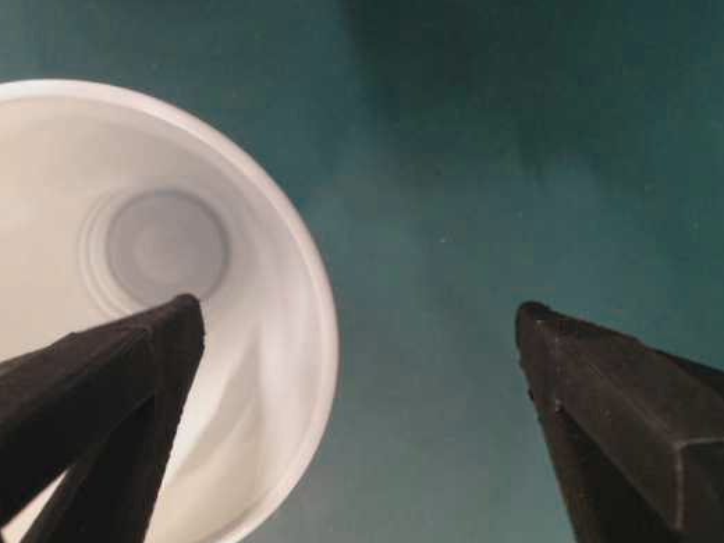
The point at <127, 382> is it farther from camera than the point at <422, 506>? Answer yes or no.

No

Calculate the distance from the point at <435, 316> to the point at <422, 506>. Answer in centimeters. Roughly is fine.

Roughly 5 cm

Tell me the distance from the camera to the point at <525, 423>. Answer in centimeters. Roughly is fine.

Roughly 22 cm

What's the camera depth reading for the point at <536, 213>? Answer in centimeters. Roughly is fine.

Roughly 21 cm

Find the distance between the point at <127, 382> and the point at <536, 213>. Answer in centimeters. Roughly is fine.

Roughly 12 cm

Which is nearer to us in this shot, the point at <382, 73> or the point at <31, 481>?

The point at <31, 481>

What's the straight distance from the point at <31, 481> over to the point at <525, 423>? Answer in centimeters. Roughly is fine.

Roughly 15 cm

Is the point at <435, 316> in excess of 9 cm from the lens? Answer yes or no.

Yes

